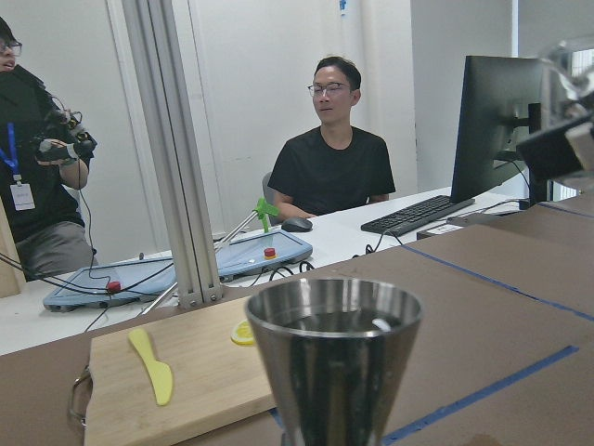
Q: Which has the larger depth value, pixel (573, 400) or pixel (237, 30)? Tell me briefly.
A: That's pixel (237, 30).
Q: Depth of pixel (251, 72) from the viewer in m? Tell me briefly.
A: 2.58 m, roughly.
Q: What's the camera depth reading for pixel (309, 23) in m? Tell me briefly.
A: 2.68 m.
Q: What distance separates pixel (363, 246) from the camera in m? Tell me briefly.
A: Approximately 1.22 m.
